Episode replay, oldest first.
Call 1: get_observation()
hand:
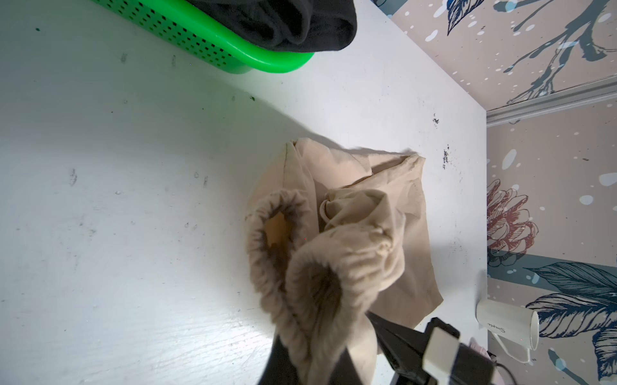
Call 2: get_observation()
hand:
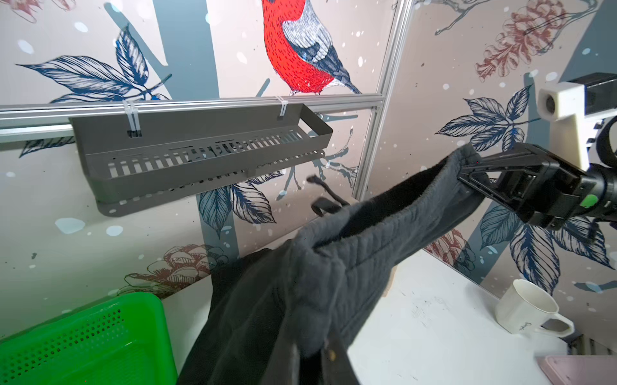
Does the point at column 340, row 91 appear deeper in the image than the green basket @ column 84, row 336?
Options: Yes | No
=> Yes
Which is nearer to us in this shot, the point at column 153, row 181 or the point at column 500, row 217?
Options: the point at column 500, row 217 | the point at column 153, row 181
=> the point at column 153, row 181
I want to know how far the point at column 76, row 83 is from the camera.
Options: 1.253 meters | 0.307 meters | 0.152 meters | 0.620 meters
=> 0.307 meters
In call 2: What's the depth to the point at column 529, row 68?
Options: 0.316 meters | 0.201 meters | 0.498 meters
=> 0.498 meters
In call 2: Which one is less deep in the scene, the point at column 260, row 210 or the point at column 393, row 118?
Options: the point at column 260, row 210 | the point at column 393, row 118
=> the point at column 260, row 210
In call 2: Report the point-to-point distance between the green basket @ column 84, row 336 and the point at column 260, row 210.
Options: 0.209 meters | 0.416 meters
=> 0.416 meters
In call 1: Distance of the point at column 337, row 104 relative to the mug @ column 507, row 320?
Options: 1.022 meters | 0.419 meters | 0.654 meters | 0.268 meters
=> 0.654 meters
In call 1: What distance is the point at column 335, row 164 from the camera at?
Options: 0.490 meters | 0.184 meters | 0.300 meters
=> 0.300 meters
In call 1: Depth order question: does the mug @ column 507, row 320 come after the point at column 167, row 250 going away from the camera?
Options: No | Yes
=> Yes
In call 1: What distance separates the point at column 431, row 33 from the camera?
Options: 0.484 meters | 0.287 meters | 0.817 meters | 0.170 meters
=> 0.484 meters
